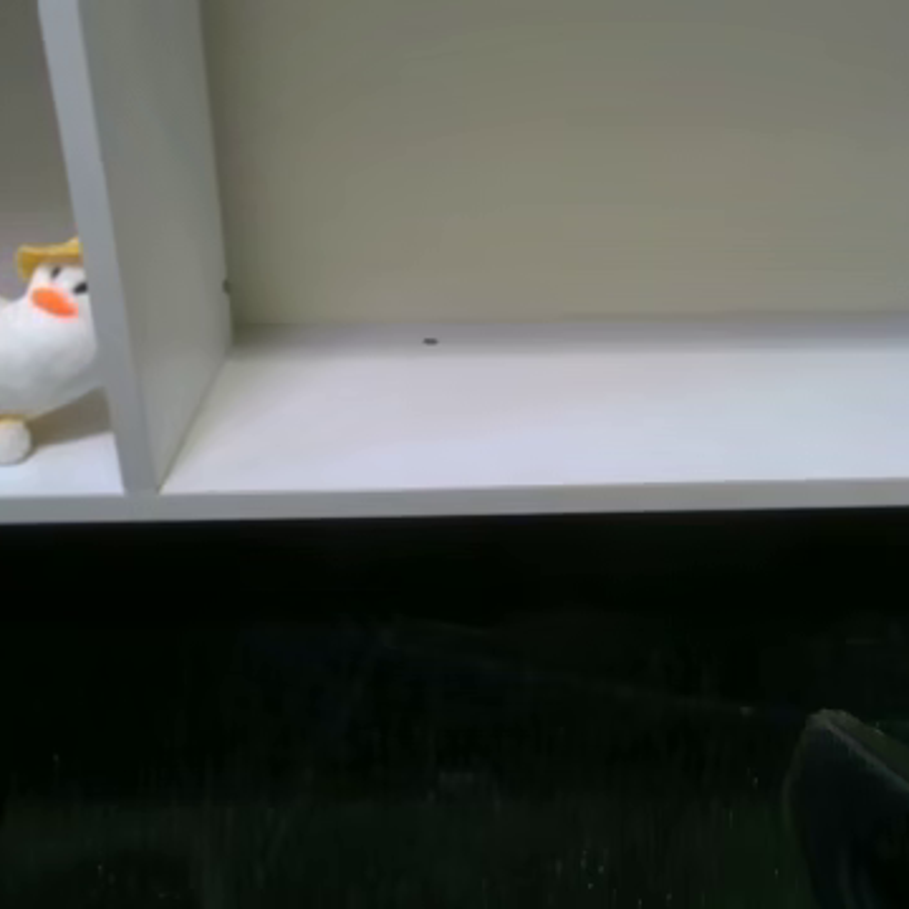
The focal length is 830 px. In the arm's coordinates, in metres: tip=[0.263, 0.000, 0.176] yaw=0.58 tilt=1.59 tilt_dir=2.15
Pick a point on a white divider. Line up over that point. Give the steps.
White divider: pixel (140, 253)
Where the gripper would land: below the picture
Gap right in the picture ≈ -0.097 m
Gap up in the picture ≈ 0.226 m
Picture right, in the arm's axes = (cos(yaw), sin(yaw)) = (cos(0.58), sin(0.58)) = (0.836, 0.548)
Picture up, in the arm's axes = (-sin(yaw), cos(yaw)) = (-0.548, 0.836)
Move = gap right × picture right + gap up × picture up = -0.097 × (0.836, 0.548) + 0.226 × (-0.548, 0.836) = (-0.205, 0.136) m
New position = tip + move = (0.263, 0.000) + (-0.205, 0.136) = (0.058, 0.136) m
Length of the move = √((-0.205)² + 0.136²) = 0.246 m
Lined up before moving (within 0.02 m)? 0.246 ≥ 0.02, so no
